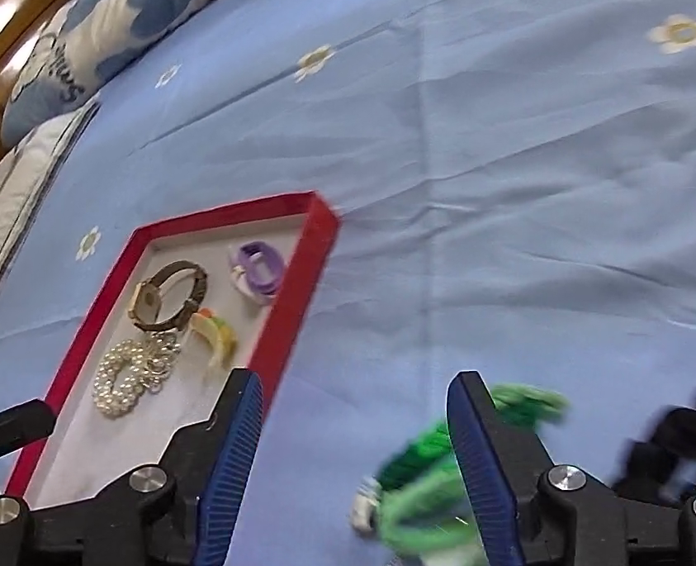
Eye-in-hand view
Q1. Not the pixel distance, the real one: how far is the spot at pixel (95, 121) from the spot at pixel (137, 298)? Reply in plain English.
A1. About 24.0 inches, straight-line.

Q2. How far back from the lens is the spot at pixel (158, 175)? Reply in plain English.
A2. I'd estimate 19.8 inches.

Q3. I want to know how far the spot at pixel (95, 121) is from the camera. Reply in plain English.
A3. The camera is 31.3 inches from the spot at pixel (95, 121).

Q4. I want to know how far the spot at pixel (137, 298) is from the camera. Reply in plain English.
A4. It's roughly 13.8 inches from the lens.

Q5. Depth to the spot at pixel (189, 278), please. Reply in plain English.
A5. It's about 14.5 inches away.

